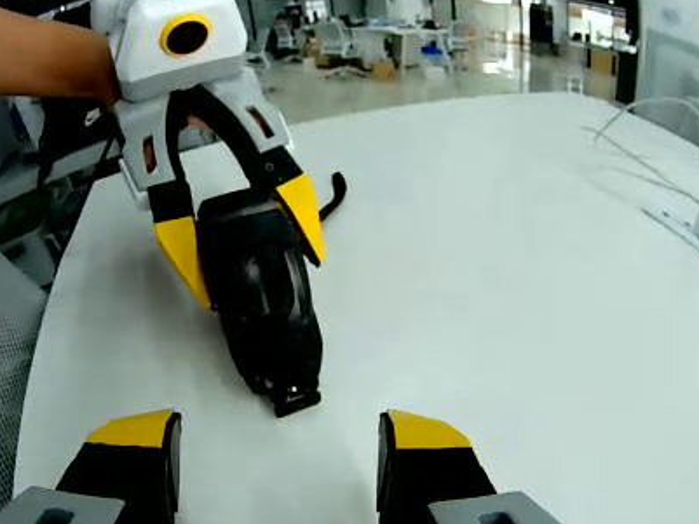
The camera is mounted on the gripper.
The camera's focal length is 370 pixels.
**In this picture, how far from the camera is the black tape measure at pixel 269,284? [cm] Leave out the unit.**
15.7

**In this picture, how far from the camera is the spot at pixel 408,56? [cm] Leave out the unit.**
387.8

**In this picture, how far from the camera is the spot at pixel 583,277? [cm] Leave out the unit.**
24.0

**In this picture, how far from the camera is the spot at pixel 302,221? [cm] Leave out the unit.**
19.8

